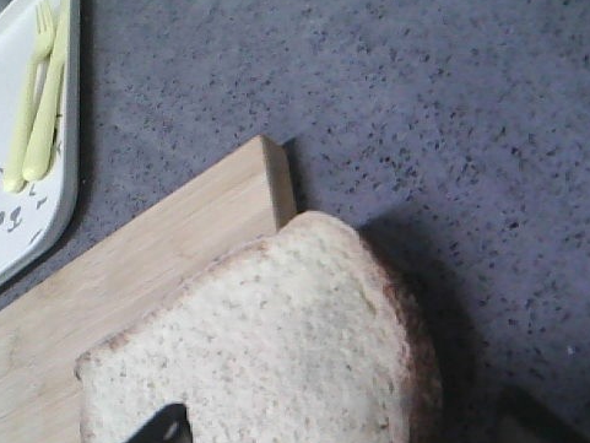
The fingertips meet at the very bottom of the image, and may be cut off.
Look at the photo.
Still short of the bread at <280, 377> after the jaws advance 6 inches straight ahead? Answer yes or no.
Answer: No
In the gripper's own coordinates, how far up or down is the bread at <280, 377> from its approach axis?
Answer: 0.9 inches down
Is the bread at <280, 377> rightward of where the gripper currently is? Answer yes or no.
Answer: No
